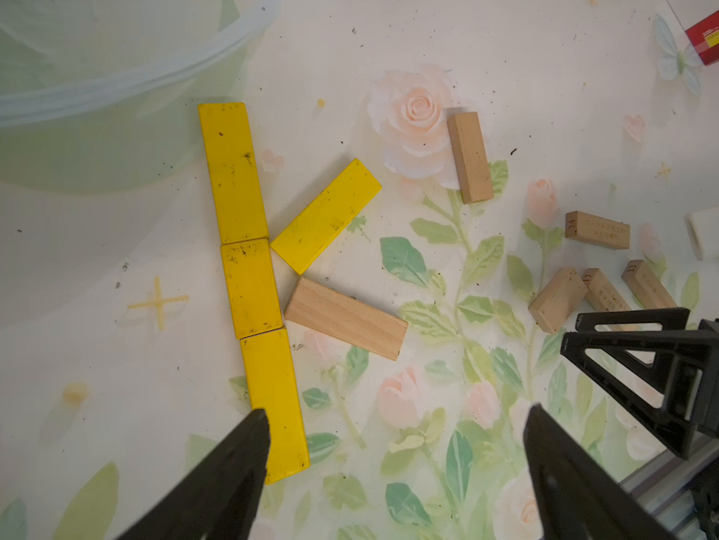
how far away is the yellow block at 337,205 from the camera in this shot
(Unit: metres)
Estimated at 0.237 metres.
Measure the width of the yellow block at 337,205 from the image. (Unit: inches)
About 1.1 inches across.
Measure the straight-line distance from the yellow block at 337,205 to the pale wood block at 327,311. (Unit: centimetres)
7.3 centimetres
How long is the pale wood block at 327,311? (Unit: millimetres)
I'd say 88 millimetres.
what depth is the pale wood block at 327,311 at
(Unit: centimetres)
About 22.7 centimetres from the camera.
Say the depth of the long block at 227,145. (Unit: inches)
8.5 inches.
